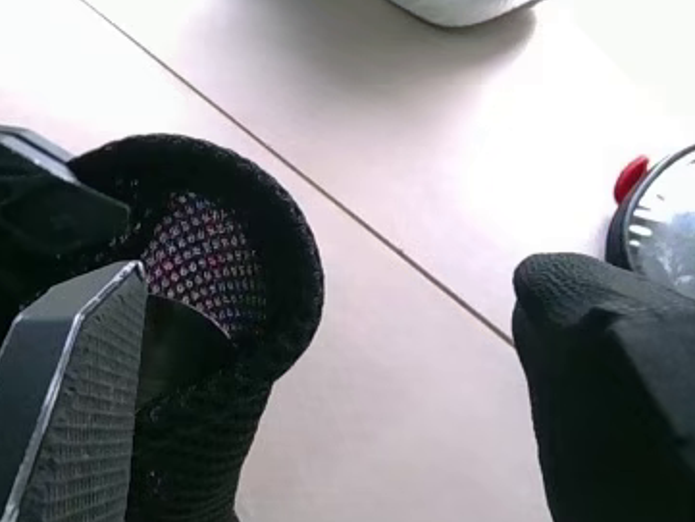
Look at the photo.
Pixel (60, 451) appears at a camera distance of 0.064 m.
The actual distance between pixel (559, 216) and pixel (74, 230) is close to 0.268 m.
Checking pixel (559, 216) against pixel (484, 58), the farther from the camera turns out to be pixel (484, 58).
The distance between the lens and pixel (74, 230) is 0.146 m.
